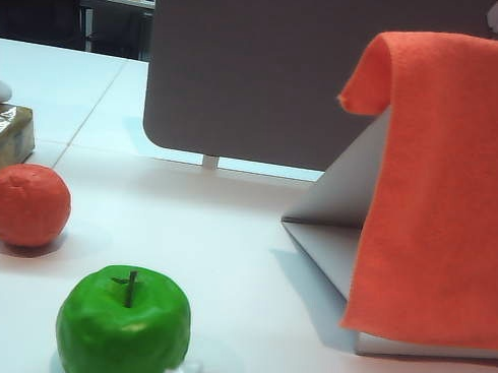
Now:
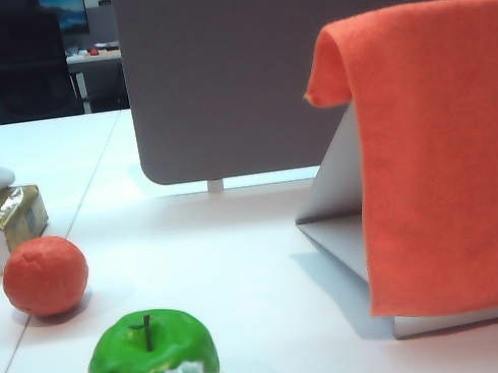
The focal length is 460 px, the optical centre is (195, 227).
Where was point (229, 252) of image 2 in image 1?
[212, 230]
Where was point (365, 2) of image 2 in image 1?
[407, 22]
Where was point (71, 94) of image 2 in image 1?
[76, 27]
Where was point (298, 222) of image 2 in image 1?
[284, 219]
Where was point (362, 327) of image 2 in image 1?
[326, 335]
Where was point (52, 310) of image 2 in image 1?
[25, 241]
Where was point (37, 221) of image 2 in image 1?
[23, 146]
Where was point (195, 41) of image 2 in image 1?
[233, 10]
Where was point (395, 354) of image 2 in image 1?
[354, 368]
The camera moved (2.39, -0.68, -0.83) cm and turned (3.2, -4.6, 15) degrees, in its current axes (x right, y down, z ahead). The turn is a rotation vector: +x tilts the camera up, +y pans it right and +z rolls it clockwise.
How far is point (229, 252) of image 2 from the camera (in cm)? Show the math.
In image 1: (212, 230)
Lens distortion: small
With the camera's turn undone = (212, 230) rotated by (-3.2, 4.6, -15) degrees = (252, 246)
Disparity in x = 252 - 229 = 23 px
Pixels from centre = 252 - 195 = 57 px
Depth = (focal length * move right - pixels from centre * move ahead) / disparity = (460 * 2.39 - 57 * (-0.83)) / 23 = (1099.4 - (-47.31)) / 23 = 1146.71 / 23 = 49.9 cm
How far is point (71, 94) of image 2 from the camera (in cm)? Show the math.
In image 1: (76, 27)
Lens distortion: small
With the camera's turn undone = (76, 27) rotated by (-3.2, 4.6, -15) degrees = (74, 91)
Disparity in x = 74 - 71 = 3 px, too small to triangulate
Estimated depth ≈ 287.0 cm
